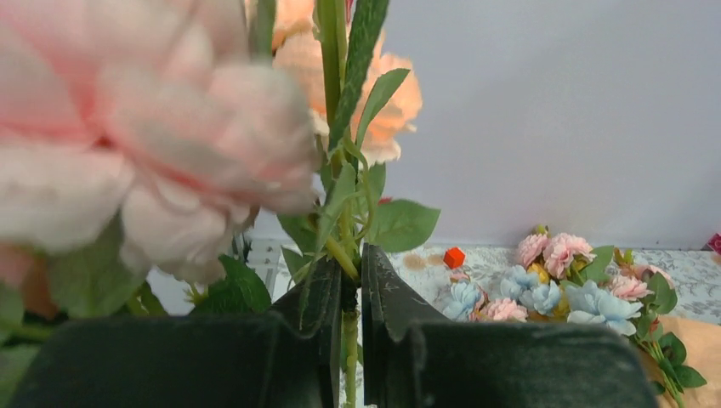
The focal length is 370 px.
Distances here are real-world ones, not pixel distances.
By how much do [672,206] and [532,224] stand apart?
260mm

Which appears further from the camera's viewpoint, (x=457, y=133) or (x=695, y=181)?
(x=695, y=181)

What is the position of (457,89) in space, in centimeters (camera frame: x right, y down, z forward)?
(13.5, -16.7, 51.5)

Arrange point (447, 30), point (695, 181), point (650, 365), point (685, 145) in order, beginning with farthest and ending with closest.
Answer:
point (695, 181) → point (685, 145) → point (650, 365) → point (447, 30)

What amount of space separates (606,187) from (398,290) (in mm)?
688

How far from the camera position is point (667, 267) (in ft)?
2.24

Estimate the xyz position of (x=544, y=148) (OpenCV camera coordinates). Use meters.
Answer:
(0.291, -0.095, 0.581)

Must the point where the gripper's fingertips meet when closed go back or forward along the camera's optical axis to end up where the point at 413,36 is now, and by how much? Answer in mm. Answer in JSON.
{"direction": "forward", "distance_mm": 319}

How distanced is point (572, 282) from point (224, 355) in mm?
649

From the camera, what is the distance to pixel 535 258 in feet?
2.04

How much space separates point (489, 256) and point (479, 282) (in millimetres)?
73

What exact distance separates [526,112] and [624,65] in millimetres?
138

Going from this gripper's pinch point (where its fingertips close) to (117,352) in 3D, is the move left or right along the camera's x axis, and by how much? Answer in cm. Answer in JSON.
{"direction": "left", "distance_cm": 1.9}

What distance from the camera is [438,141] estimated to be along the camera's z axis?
0.57 meters

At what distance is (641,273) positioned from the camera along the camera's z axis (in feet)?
1.90

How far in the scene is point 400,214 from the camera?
18.6 centimetres

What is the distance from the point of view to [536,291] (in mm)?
520

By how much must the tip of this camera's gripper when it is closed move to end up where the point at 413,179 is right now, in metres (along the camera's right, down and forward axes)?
(0.087, -0.066, 0.459)

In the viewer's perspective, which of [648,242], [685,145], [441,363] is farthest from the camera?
[648,242]

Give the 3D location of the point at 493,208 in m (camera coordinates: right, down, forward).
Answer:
(0.235, 0.001, 0.655)

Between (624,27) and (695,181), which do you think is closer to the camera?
(624,27)

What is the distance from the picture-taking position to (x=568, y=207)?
661 millimetres

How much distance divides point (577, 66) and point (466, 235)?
331mm

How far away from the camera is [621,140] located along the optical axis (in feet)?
1.89

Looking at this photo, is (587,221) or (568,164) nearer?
(568,164)

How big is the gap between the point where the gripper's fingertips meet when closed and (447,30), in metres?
0.41

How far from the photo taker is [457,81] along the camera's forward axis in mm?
507
